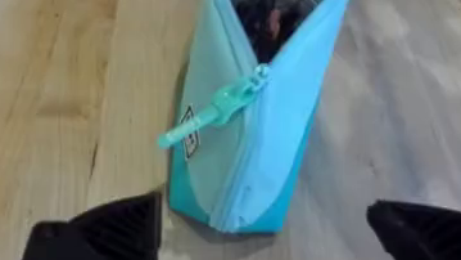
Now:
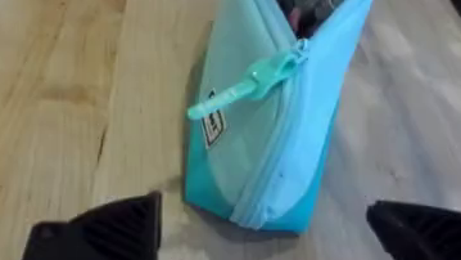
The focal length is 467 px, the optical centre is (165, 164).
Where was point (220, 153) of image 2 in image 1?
[195, 167]
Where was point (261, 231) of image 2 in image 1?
[237, 233]
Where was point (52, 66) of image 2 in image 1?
[47, 82]
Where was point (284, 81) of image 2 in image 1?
[244, 107]
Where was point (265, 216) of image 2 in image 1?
[237, 223]
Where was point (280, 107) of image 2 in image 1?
[242, 130]
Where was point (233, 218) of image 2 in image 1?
[210, 223]
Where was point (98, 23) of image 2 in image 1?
[90, 33]
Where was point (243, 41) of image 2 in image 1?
[213, 62]
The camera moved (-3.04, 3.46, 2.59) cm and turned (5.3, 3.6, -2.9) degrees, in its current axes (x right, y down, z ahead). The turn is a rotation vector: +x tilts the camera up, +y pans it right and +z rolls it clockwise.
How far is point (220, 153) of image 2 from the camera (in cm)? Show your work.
Match in image 1: (195, 167)
Lens distortion: small
With the camera's turn undone = (195, 167) rotated by (-5.3, -3.6, 2.9) degrees = (164, 211)
Shift in y = 211 − 153 = 58 px
Pixels from centre = 211 − 164 = 47 px
Depth = (focal length × move down − pixels from centre × move ahead) ÷ shift = (467 × 3.46 − 47 × 2.59) ÷ 58 = (1615.82 − 121.73) ÷ 58 = 1494.09 ÷ 58 = 25.8 cm
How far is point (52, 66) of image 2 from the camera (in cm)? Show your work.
Match in image 1: (47, 82)
Lens distortion: small
With the camera's turn undone = (47, 82) rotated by (-5.3, -3.6, 2.9) degrees = (20, 118)
Shift in y = 118 − 66 = 52 px
Pixels from centre = 118 − 164 = -46 px
Depth = (focal length × move down − pixels from centre × move ahead) ÷ shift = (467 × 3.46 − (-46) × 2.59) ÷ 52 = (1615.82 − (-119.14)) ÷ 52 = 1734.96 ÷ 52 = 33.4 cm
